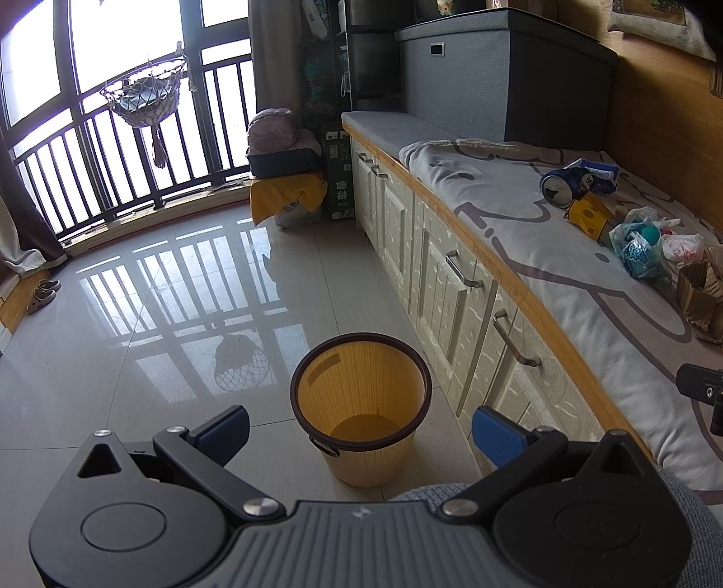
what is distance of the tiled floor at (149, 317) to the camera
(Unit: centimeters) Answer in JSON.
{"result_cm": 116.4}
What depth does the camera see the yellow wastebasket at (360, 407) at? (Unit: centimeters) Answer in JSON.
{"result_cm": 79.0}
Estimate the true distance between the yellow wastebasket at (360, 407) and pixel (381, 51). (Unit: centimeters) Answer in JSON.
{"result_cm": 128.5}
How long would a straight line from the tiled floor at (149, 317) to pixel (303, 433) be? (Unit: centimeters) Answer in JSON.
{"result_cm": 85.6}
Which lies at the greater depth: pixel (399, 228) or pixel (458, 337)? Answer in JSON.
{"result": "pixel (399, 228)"}
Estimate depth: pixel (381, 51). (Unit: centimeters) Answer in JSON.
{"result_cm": 97.7}
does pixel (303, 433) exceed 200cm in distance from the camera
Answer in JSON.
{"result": false}
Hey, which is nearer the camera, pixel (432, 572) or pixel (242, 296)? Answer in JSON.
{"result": "pixel (432, 572)"}
